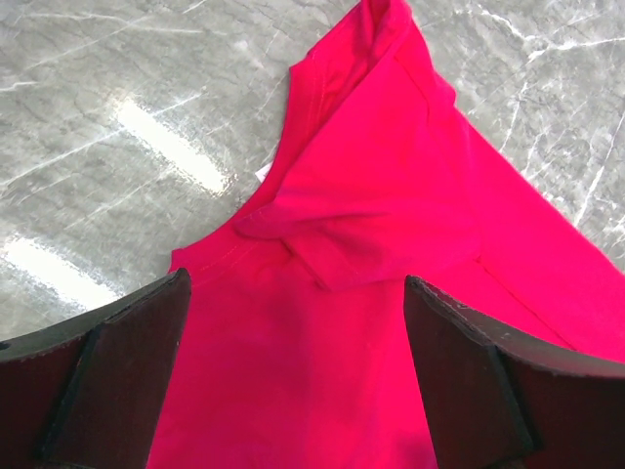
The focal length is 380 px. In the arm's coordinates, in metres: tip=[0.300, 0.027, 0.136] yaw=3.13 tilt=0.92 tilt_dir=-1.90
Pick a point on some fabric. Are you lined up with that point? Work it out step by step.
Fabric: pixel (383, 190)
Spot straight below the gripper: (237, 257)
Offset right in the picture ≈ 0.104 m
Offset up in the picture ≈ 0.049 m
Picture right, in the arm's axes = (cos(yaw), sin(yaw)) = (cos(3.13), sin(3.13)) = (-1.000, 0.012)
Picture up, in the arm's axes = (-sin(yaw), cos(yaw)) = (-0.012, -1.000)
Move = offset right * picture right + offset up * picture up = 0.104 * (-1.000, 0.012) + 0.049 * (-0.012, -1.000) = (-0.105, -0.048) m
Goal = tip + move = (0.300, 0.027) + (-0.105, -0.048) = (0.195, -0.021) m
Distance to move = sqrt((-0.105)^2 + (-0.048)^2) = 0.115 m
Lined up (within 0.02 m)? 0.115 >= 0.02, so no
